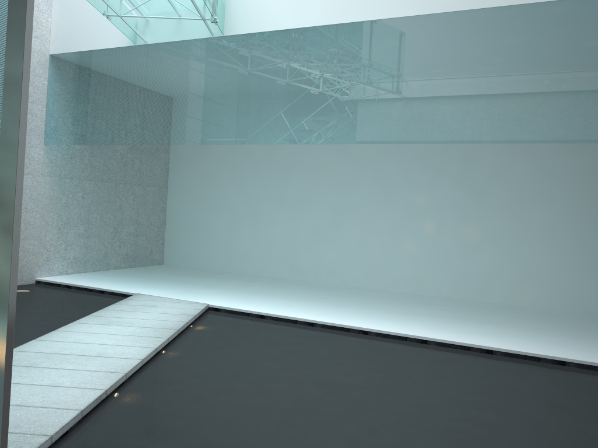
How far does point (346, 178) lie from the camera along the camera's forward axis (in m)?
6.95

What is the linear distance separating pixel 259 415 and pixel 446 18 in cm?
336

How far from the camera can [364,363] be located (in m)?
3.55

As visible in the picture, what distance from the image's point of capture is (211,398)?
9.05 feet

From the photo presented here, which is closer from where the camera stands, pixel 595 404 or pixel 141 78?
pixel 595 404

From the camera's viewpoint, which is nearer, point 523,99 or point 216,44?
point 523,99

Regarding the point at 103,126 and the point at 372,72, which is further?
the point at 103,126

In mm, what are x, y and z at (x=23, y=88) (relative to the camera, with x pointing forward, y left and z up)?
(1763, 938, 399)

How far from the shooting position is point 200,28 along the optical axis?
5223mm

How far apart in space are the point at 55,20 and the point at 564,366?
248 inches

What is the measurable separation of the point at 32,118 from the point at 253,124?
2.84 metres

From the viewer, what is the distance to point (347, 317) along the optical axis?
4.83 meters

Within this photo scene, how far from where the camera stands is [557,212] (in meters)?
5.88

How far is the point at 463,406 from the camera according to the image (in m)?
2.85

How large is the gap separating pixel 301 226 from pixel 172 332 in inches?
139

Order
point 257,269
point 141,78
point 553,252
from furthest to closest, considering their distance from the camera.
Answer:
point 257,269, point 553,252, point 141,78

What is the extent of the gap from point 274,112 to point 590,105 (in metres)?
2.59

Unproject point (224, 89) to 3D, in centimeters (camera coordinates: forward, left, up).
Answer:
(508, 73, 115)

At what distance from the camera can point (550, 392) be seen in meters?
3.15

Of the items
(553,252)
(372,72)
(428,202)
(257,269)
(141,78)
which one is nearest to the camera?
(372,72)

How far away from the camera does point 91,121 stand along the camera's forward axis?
5.81 meters

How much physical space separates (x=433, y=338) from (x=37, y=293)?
405cm

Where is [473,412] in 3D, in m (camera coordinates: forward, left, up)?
(2.76, -0.93, -1.10)
